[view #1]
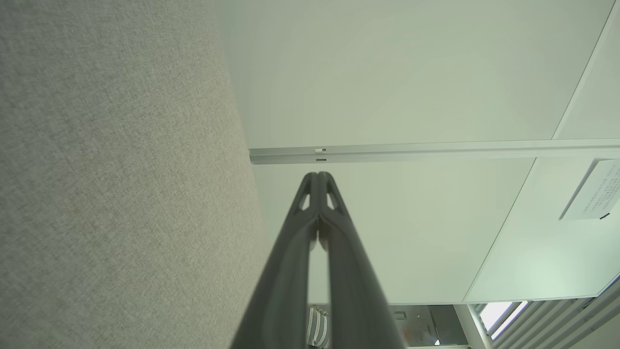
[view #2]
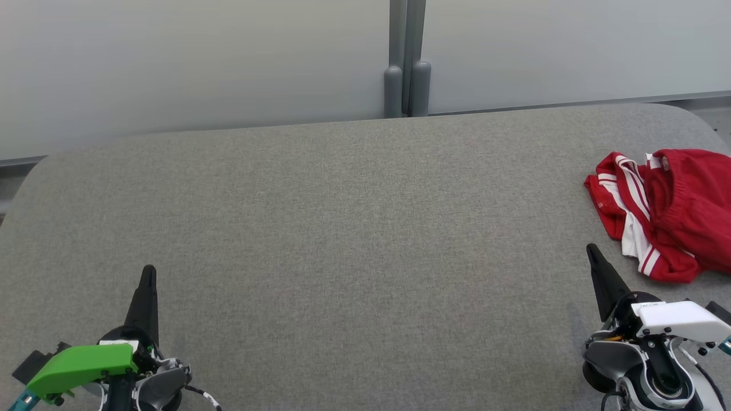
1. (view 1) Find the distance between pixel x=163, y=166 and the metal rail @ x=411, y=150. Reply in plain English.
Looks like 0.707m.
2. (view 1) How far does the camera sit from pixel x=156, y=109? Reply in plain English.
Somewhere near 0.185m.
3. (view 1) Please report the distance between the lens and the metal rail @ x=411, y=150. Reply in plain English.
Estimated at 0.744m.
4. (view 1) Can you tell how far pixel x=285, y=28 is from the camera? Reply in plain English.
0.576m.
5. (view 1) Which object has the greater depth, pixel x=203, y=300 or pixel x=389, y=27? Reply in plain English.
Pixel x=389, y=27 is further.
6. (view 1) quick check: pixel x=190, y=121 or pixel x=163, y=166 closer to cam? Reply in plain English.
Pixel x=163, y=166, it seems.
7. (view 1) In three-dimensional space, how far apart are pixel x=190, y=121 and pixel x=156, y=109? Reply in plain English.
0.045m or so.
